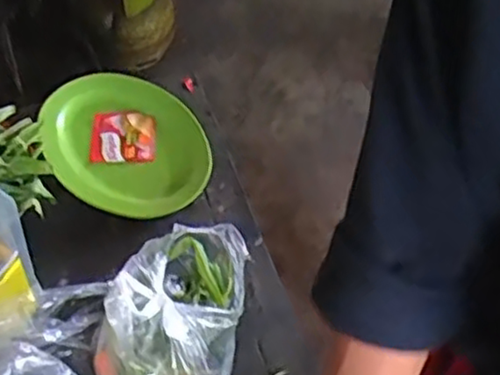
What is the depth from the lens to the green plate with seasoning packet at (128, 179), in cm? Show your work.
Opposite edges: (40, 145), (210, 145)
True size parallel to the image plane ≈ 20.8 cm
Size in pixels = 210 - 40 = 170 px
Focal length ≈ 680 px
Distance = focal length × true size / size in pixels = 680 × 20.8 / 170 = 83.2 cm
